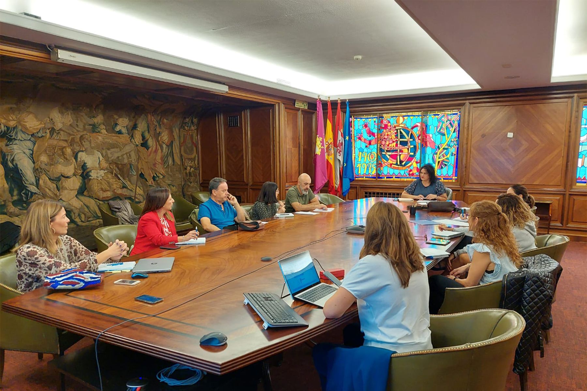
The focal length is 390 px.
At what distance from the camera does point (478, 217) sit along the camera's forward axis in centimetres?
255

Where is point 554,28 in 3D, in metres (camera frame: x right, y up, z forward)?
(2.24, 1.43, 3.33)

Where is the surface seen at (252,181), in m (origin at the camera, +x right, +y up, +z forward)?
(-0.81, 0.27, 7.67)

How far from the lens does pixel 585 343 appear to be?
9.94 ft

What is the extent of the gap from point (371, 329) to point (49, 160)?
5220 mm

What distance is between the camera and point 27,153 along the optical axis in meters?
5.05

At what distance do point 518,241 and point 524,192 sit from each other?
4.34 feet

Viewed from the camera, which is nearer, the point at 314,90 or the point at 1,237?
the point at 1,237

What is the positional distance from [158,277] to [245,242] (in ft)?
3.34

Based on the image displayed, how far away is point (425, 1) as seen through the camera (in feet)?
8.91

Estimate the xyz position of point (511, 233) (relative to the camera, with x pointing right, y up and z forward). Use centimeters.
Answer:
(143, -25, 254)

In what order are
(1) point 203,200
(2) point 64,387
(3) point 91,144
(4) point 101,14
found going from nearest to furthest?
(2) point 64,387
(4) point 101,14
(3) point 91,144
(1) point 203,200

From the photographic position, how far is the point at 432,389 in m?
1.48

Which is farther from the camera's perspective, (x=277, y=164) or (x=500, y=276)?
(x=277, y=164)

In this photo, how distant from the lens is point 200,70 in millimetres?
4930

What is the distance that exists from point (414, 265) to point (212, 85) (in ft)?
15.2

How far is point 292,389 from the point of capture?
2.43m

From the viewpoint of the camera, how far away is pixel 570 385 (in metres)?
2.47

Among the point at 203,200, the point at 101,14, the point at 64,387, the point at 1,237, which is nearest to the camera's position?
the point at 64,387

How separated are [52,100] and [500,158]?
7186 millimetres

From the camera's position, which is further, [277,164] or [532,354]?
[277,164]

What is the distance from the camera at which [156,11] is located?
12.9ft

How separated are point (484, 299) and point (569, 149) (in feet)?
18.3
